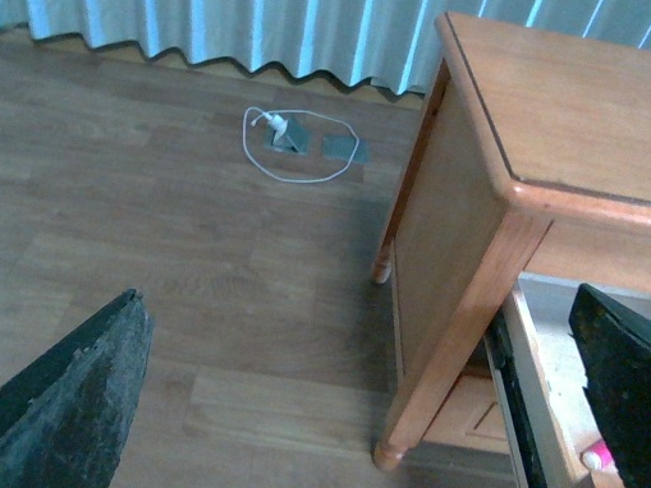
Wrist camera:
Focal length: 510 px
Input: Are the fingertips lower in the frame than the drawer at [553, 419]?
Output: No.
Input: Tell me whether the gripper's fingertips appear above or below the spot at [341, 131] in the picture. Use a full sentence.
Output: The gripper's fingertips appear below the spot at [341, 131] in the picture.
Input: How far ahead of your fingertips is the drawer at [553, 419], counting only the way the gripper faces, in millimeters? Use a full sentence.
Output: Depth-wise, along the approach, the drawer at [553, 419] lies in front of the fingers by 161 mm.
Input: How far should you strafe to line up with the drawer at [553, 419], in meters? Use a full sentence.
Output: To line the gripper up with the drawer at [553, 419], it needs to move 0.170 m to the right.
